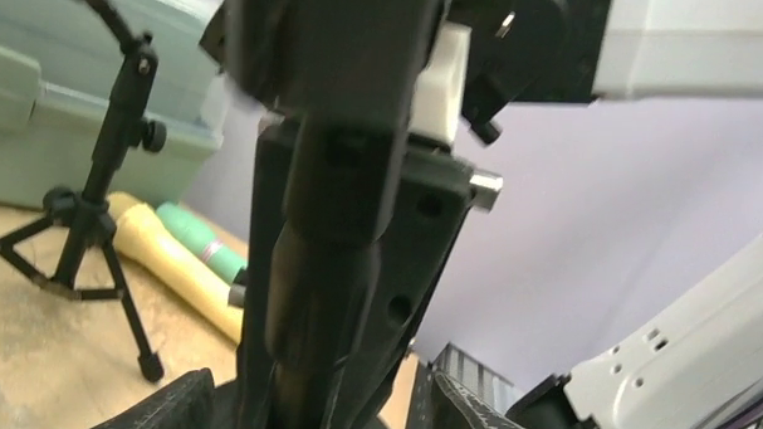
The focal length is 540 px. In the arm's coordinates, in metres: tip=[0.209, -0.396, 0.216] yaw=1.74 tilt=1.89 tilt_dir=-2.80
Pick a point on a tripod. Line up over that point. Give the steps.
Tripod: at (76, 210)
Where the gripper would land: (316, 391)
Gap right in the picture ≈ -0.138 m
Gap up in the picture ≈ 0.221 m
Picture right, in the arm's axes = (cos(yaw), sin(yaw)) = (cos(1.74), sin(1.74)) = (-0.168, 0.986)
Picture up, in the arm's axes = (-sin(yaw), cos(yaw)) = (-0.986, -0.168)
Move = gap right × picture right + gap up × picture up = -0.138 × (-0.168, 0.986) + 0.221 × (-0.986, -0.168) = (-0.195, -0.173) m
Goal = tip + move = (0.209, -0.396) + (-0.195, -0.173) = (0.014, -0.569) m
Length of the move = √((-0.195)² + (-0.173)²) = 0.261 m
Lined up before moving (within 0.02 m)? 0.261 ≥ 0.02, so no
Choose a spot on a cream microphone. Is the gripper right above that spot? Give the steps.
Cream microphone: at (146, 242)
Where the gripper would land: (316, 391)
Gap right in the picture ≈ -0.104 m
Gap up in the picture ≈ 0.321 m
Picture right, in the arm's axes = (cos(yaw), sin(yaw)) = (cos(1.74), sin(1.74)) = (-0.168, 0.986)
Picture up, in the arm's axes = (-sin(yaw), cos(yaw)) = (-0.986, -0.168)
Move = gap right × picture right + gap up × picture up = -0.104 × (-0.168, 0.986) + 0.321 × (-0.986, -0.168) = (-0.299, -0.156) m
Goal = tip + move = (0.209, -0.396) + (-0.299, -0.156) = (-0.090, -0.552) m
Length of the move = √((-0.299)² + (-0.156)²) = 0.337 m
Lined up (within 0.02 m)? 0.337 ≥ 0.02, so no
